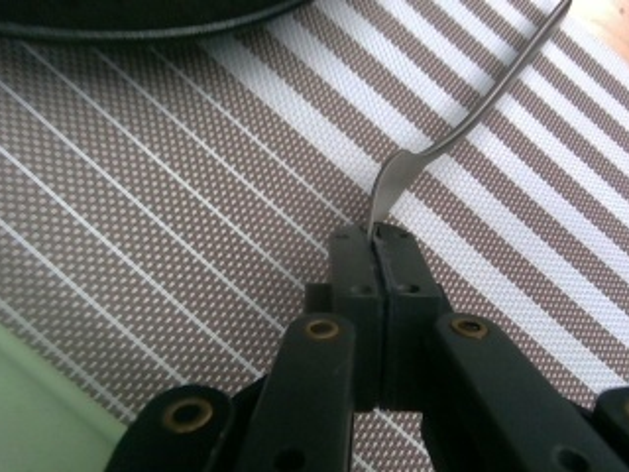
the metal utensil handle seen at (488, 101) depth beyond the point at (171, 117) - 0.034 m
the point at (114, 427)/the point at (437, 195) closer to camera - The point at (114, 427)
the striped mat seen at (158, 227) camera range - 0.112 m
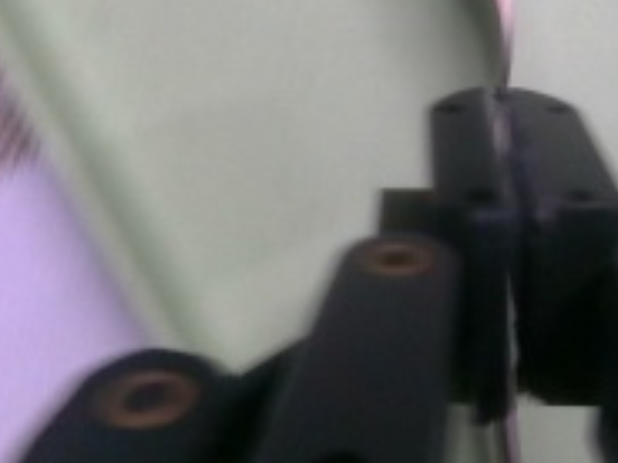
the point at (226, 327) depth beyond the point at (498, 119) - 0.035 m
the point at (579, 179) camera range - 0.082 m
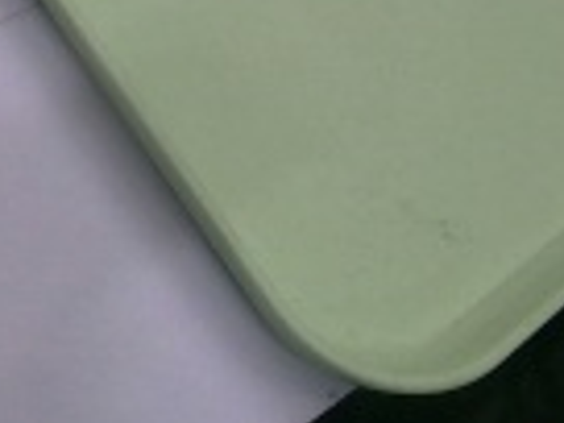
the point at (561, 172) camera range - 0.230 m
